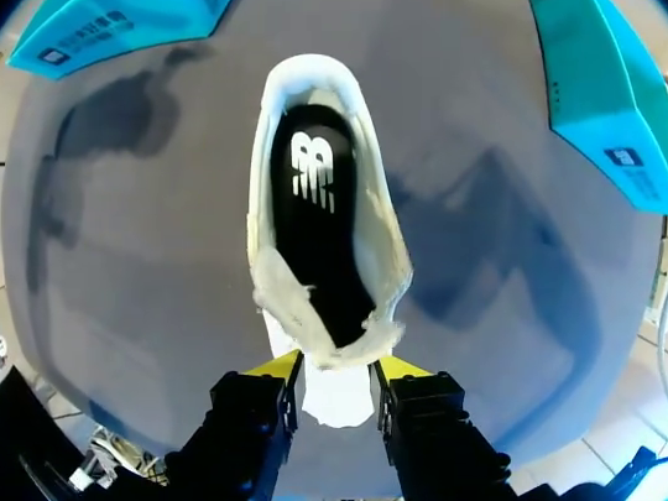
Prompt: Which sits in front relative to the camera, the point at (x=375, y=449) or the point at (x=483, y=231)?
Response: the point at (x=483, y=231)

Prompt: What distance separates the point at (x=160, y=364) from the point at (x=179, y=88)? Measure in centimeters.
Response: 31.4 cm

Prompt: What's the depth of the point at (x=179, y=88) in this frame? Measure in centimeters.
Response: 19.5 cm

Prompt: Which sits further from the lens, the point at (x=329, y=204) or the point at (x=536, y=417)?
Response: the point at (x=536, y=417)

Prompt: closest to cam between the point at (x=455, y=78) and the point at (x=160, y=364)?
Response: the point at (x=455, y=78)

